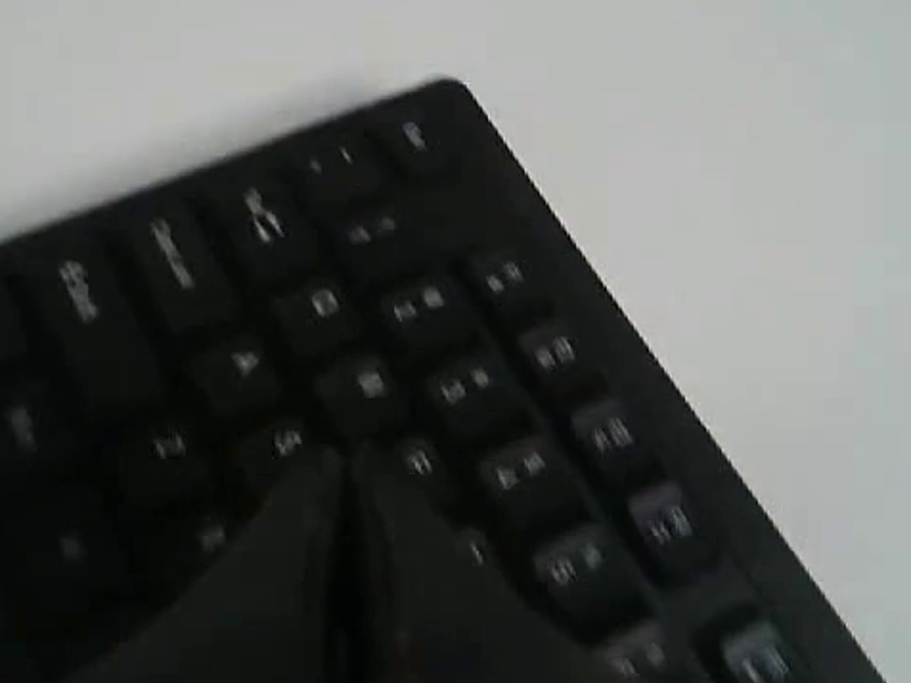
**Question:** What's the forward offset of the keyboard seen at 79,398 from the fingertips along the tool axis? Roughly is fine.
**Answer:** For the fingertips to be even with the keyboard seen at 79,398, the arm must advance 5 cm.

